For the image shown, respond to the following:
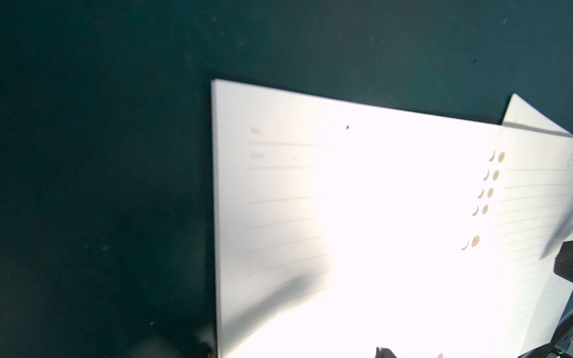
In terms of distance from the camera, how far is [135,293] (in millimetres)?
73

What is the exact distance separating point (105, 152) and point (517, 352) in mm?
414

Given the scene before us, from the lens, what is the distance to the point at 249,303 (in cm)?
9.0

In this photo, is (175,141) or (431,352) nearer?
(175,141)

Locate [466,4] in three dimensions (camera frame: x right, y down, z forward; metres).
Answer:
(0.072, -0.065, 0.105)

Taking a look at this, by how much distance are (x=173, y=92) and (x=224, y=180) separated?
2.5cm

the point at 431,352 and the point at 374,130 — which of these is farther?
the point at 431,352

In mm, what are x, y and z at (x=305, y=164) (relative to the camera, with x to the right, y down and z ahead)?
(7, -4, 88)

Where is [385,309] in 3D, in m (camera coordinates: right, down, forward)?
(0.053, 0.066, 0.129)

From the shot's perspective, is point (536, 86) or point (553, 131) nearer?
point (536, 86)

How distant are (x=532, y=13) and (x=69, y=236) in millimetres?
201

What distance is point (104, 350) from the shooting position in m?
0.073

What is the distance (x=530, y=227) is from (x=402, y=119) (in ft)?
0.561

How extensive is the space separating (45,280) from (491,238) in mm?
219

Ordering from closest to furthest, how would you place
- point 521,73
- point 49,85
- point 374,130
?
point 49,85 → point 374,130 → point 521,73

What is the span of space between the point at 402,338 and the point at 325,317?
0.070m

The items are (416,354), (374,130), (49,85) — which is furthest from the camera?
(416,354)

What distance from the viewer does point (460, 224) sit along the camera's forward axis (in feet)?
0.460

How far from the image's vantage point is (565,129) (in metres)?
0.171

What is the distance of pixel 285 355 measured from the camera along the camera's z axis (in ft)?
0.345

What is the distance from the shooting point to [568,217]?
0.213 metres

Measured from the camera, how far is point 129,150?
66mm

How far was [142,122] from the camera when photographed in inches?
2.63
